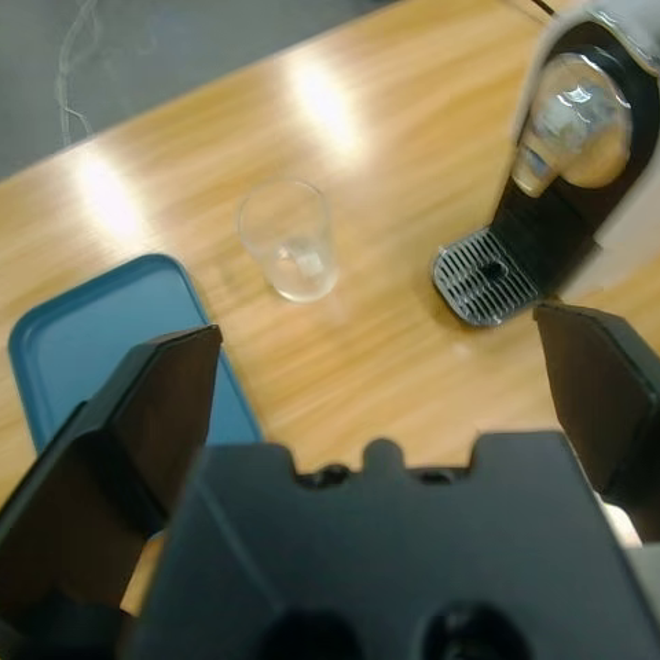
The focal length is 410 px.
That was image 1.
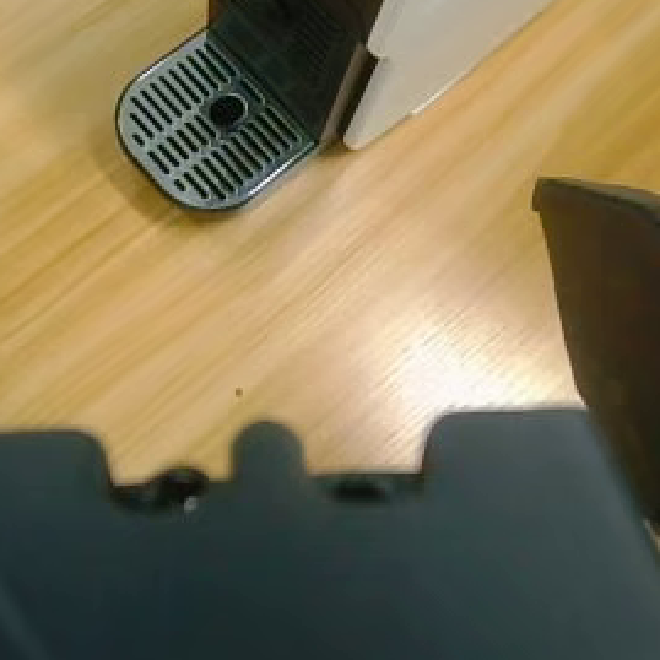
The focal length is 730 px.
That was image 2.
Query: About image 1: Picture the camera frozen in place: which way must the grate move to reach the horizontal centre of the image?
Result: left
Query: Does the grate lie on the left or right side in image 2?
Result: left
